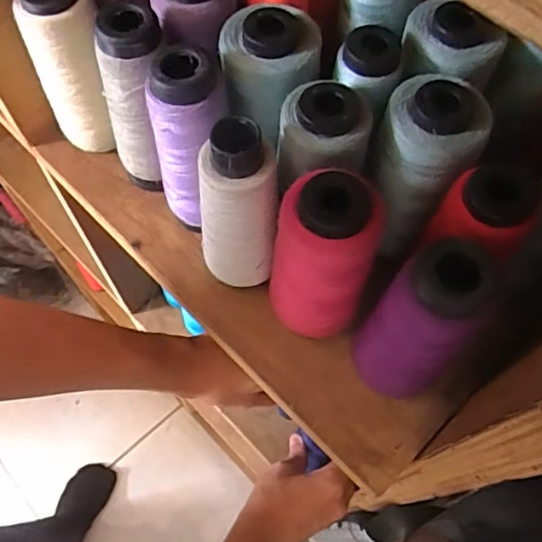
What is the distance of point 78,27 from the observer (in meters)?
0.282

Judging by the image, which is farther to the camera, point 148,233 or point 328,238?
point 148,233

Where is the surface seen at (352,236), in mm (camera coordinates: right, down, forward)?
(34, -15, 229)

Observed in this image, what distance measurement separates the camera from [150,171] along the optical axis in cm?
34.1

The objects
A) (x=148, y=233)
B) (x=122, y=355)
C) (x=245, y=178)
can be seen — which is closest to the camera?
(x=245, y=178)

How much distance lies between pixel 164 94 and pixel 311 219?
94 mm

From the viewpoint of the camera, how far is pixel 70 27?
281 mm

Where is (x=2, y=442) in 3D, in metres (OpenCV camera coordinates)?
(-0.612, 0.392, 1.236)

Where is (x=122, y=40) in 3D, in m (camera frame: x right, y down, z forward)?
(-0.072, -0.112, 0.263)

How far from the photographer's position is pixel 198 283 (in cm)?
33.7

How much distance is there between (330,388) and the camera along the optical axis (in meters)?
0.308

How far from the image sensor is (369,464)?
29.3cm

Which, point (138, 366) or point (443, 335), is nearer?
point (443, 335)

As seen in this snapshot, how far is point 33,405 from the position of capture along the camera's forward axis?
1256mm

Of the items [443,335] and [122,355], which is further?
[122,355]

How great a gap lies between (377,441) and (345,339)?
0.059m

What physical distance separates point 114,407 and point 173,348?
0.911m

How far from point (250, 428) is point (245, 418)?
1.2cm

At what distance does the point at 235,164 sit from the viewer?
0.795 ft

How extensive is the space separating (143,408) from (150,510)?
0.220 metres

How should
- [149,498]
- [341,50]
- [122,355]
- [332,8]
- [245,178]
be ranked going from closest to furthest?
[245,178] < [341,50] < [332,8] < [122,355] < [149,498]

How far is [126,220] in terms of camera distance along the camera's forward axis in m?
0.355

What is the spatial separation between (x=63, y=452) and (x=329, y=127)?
120.1 cm
